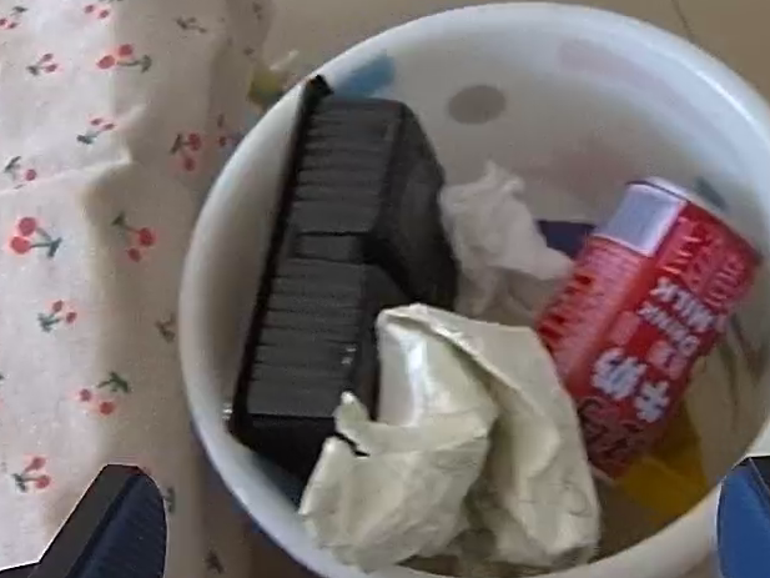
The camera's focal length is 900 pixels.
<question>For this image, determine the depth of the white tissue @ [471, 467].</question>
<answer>Its depth is about 21.5 centimetres.</answer>
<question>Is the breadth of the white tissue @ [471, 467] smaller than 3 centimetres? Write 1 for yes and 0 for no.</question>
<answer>0</answer>
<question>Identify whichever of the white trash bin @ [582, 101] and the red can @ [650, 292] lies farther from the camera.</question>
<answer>I think the white trash bin.</answer>
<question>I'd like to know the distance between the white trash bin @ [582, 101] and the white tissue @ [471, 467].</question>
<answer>About 14.7 centimetres.</answer>
